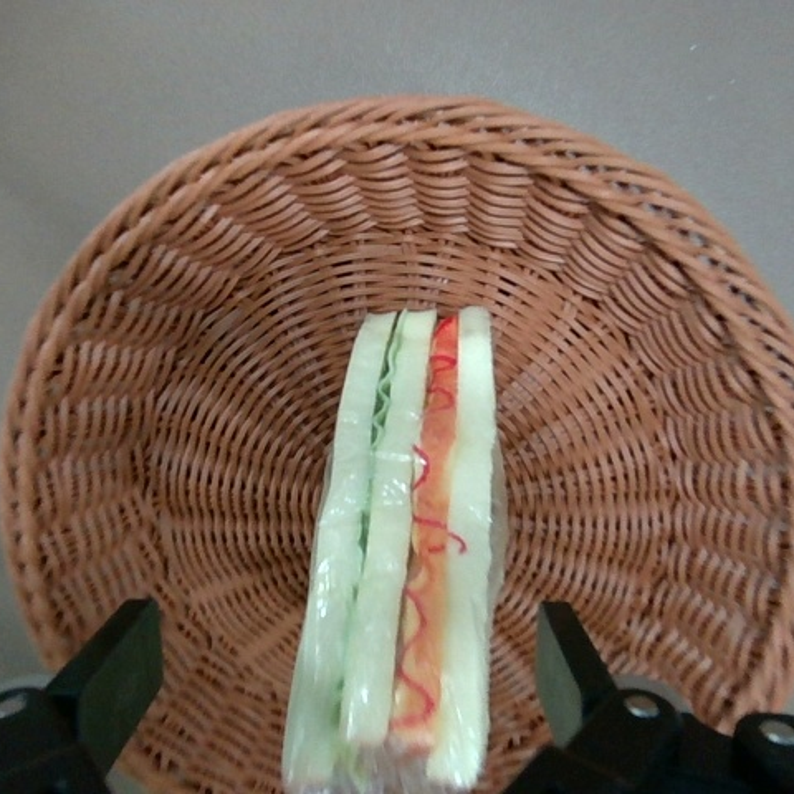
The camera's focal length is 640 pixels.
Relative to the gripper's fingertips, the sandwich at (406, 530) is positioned 1 cm to the right, 1 cm up and 2 cm forward.
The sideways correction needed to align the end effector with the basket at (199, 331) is 7 cm to the left.
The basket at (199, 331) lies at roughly 26 cm from the camera.
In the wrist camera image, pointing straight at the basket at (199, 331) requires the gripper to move up.
